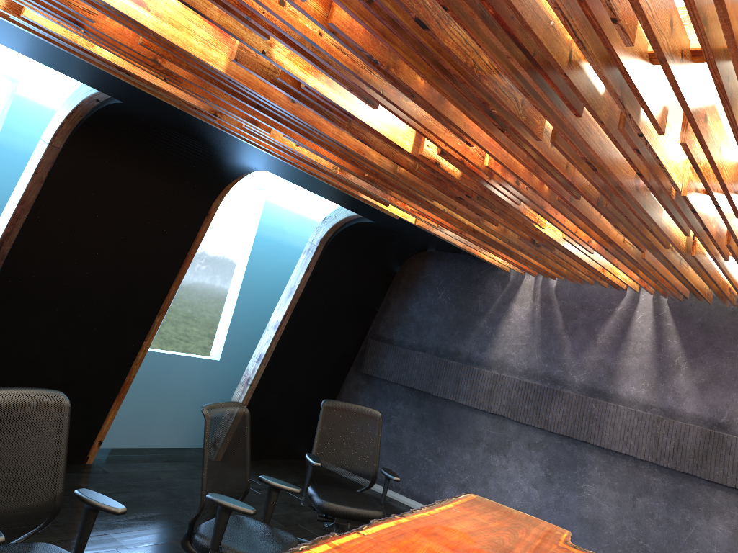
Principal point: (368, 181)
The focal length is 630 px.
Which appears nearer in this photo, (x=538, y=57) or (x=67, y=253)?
(x=538, y=57)

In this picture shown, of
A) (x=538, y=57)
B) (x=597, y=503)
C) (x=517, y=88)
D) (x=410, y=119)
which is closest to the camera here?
(x=538, y=57)

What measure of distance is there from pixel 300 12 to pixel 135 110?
296cm

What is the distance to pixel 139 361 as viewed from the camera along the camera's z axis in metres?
6.15

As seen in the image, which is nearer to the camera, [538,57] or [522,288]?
[538,57]

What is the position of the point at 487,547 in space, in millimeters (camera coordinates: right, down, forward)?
(703, 2171, 3747)

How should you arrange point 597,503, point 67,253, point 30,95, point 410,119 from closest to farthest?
point 410,119 < point 67,253 < point 30,95 < point 597,503

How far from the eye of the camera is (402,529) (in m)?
3.68

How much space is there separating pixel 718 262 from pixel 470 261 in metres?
3.82

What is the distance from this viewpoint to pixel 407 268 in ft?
28.1

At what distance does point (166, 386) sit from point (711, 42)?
6939 millimetres

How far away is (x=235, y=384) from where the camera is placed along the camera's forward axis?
810 cm

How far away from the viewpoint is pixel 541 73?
230 cm

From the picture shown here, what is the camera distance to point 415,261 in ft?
28.0

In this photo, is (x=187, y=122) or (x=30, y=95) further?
(x=30, y=95)

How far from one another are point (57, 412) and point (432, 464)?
213 inches

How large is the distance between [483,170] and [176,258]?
354 cm

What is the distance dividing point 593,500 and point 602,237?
11.0 feet

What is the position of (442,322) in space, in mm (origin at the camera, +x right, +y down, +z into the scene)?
(936, 1781, 8009)

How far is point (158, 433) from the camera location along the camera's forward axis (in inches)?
285

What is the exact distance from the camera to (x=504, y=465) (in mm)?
7001

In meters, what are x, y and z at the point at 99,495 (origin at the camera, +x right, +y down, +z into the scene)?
(-1.29, 1.51, 3.04)

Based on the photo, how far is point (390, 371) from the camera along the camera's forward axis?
26.9ft
